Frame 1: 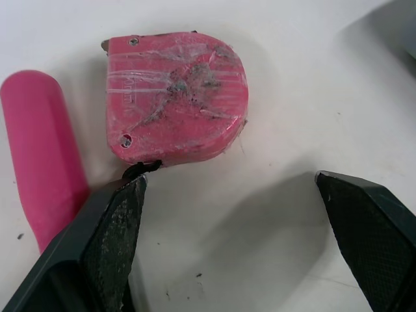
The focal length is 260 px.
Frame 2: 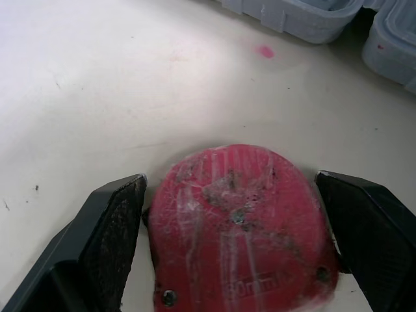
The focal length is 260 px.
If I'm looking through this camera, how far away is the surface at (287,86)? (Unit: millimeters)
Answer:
117
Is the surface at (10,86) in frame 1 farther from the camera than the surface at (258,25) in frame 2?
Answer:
nope
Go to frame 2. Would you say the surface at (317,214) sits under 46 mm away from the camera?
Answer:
nope
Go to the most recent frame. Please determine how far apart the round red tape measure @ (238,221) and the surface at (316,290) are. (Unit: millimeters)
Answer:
29
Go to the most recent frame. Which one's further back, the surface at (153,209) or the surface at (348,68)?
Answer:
surface at (348,68)
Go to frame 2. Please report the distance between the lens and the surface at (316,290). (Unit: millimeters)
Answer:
71
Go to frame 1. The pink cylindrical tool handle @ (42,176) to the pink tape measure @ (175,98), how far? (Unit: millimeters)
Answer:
54
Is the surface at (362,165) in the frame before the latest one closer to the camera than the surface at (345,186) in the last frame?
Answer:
nope
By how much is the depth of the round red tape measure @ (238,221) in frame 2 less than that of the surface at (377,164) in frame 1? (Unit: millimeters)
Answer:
28
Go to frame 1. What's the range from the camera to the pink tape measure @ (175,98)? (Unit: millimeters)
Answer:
93
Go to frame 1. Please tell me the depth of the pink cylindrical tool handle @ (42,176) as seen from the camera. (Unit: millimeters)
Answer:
87
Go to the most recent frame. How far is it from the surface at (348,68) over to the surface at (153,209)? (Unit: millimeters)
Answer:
110
